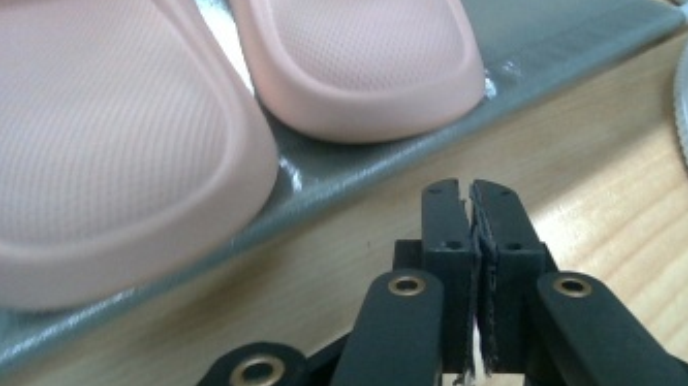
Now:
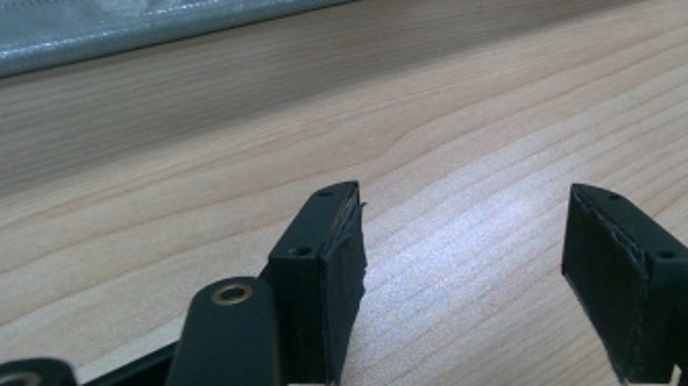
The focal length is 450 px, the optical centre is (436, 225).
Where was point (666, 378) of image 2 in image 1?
on the gripper
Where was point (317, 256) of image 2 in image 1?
on the gripper
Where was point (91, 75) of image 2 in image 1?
out of view
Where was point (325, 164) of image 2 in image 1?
out of view
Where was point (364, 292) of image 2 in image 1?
out of view
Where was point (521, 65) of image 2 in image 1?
hidden
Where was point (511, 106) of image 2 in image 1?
out of view
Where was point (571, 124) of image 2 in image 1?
out of view
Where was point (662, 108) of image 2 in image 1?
hidden
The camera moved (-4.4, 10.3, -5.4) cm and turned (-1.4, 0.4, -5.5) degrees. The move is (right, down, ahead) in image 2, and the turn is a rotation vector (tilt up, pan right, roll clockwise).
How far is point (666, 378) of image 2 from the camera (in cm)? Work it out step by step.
In image 1: it moves with the camera, so can't triangulate
Estimated depth ≈ 8.2 cm
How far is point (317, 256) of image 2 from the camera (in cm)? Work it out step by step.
In image 1: it moves with the camera, so can't triangulate
Estimated depth ≈ 7.6 cm
